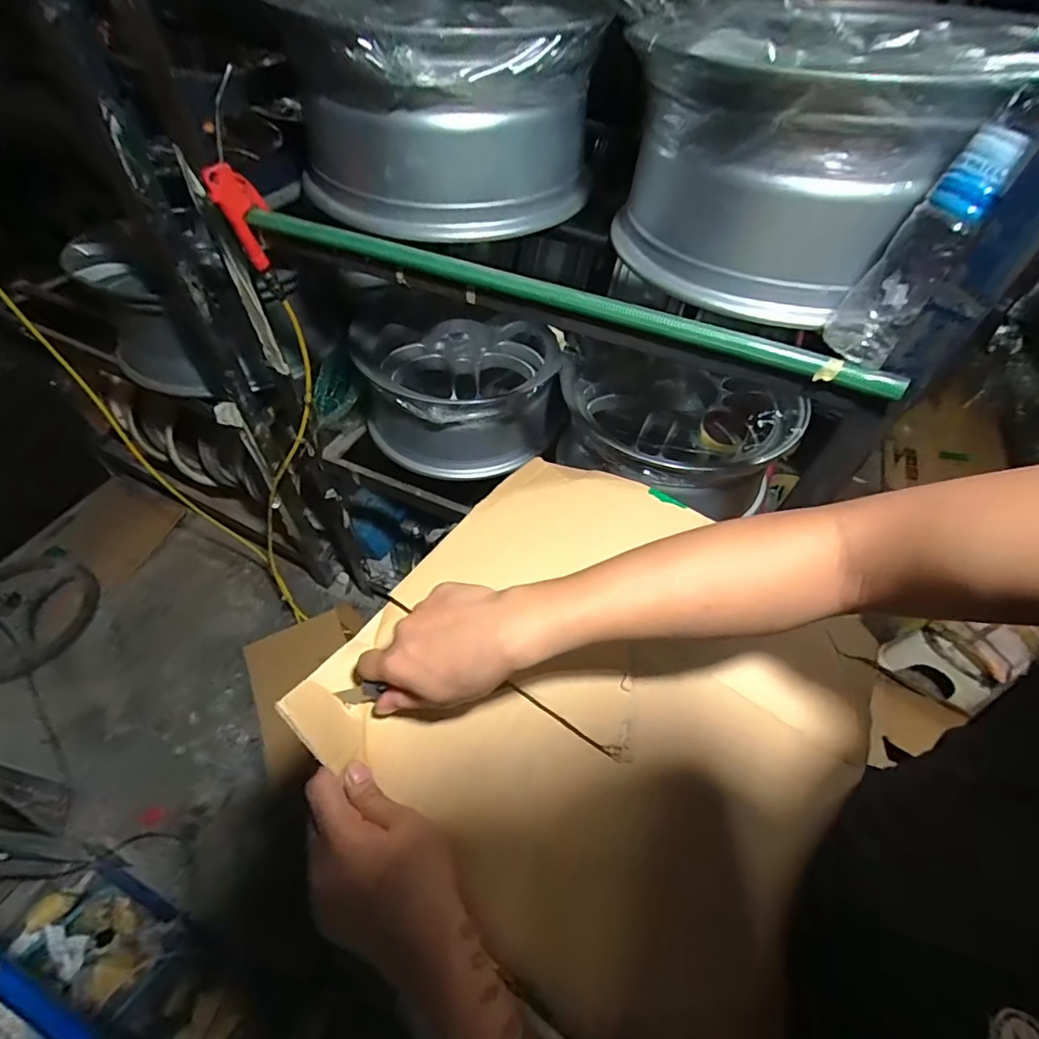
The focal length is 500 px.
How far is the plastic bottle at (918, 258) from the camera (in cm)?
45.7
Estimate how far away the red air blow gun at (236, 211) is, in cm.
69.8
